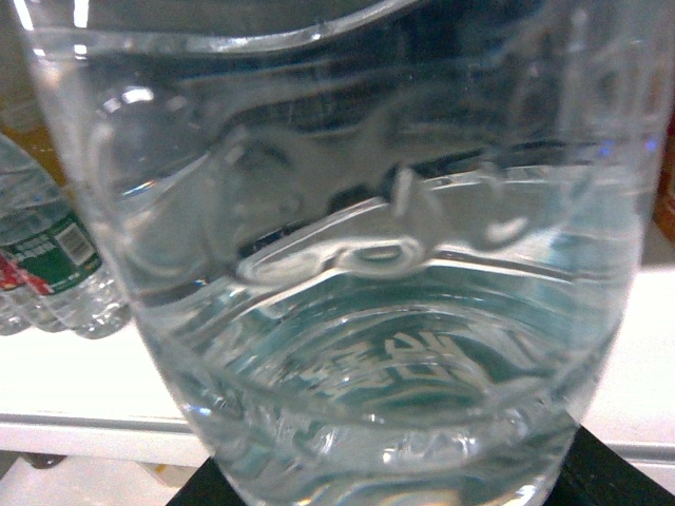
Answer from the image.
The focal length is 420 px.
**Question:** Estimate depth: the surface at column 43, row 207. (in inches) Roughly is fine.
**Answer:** Its depth is about 12 in.

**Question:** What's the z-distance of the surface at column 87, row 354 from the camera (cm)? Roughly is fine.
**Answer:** Somewhere near 37 cm.

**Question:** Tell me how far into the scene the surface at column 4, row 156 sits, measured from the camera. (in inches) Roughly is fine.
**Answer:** Approximately 11 in.

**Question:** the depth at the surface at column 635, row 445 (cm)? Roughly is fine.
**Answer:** It's 22 cm away.

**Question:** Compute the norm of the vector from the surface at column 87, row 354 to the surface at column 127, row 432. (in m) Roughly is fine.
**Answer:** Close to 0.11 m.

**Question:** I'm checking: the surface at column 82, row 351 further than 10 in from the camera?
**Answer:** yes

